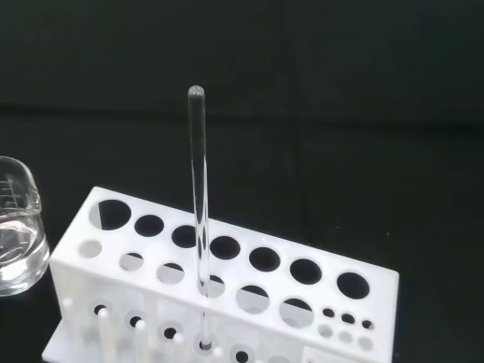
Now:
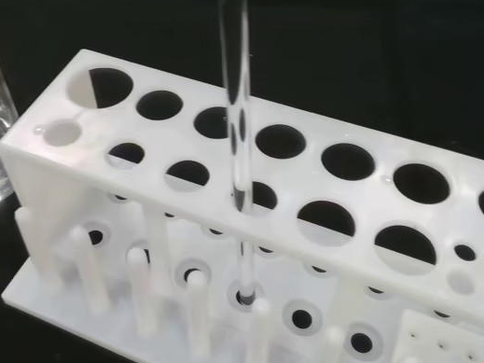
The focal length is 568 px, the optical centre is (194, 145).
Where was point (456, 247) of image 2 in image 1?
[324, 310]
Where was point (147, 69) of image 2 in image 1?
[139, 200]
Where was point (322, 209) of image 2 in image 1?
hidden
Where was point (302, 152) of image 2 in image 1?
[238, 254]
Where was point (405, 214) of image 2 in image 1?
[296, 291]
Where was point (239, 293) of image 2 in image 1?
[201, 342]
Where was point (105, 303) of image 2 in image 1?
[115, 356]
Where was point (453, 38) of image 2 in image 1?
[338, 149]
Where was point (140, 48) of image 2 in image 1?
[118, 161]
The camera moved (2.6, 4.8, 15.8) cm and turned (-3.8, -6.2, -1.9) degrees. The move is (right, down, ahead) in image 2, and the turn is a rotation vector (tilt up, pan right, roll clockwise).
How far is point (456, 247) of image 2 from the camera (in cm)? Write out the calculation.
Match in image 1: (324, 310)
Lens distortion: small
With the camera's turn undone = (324, 310) rotated by (3.8, 6.2, 1.9) degrees = (383, 279)
Disparity in x = 383 − 456 = -73 px
Pixels from centre = 383 − 194 = 189 px
Depth = (focal length × move right − pixels from centre × move ahead) ÷ disparity = (568 × 2.6 − 189 × 15.8) ÷ (-73) = (1476.8 − 2986.2) ÷ (-73) = -1509.4 ÷ (-73) = 20.7 cm
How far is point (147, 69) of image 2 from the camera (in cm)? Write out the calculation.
Match in image 1: (139, 200)
Lens distortion: small
With the camera's turn undone = (139, 200) rotated by (3.8, 6.2, 1.9) degrees = (200, 161)
Disparity in y = 161 − 69 = 92 px
Pixels from centre = 161 − 145 = 16 px
Depth = (focal length × move down − pixels from centre × move ahead) ÷ disparity = (568 × 4.8 − 16 × 15.8) ÷ 92 = (2726.4 − 252.8) ÷ 92 = 2473.6 ÷ 92 = 26.9 cm
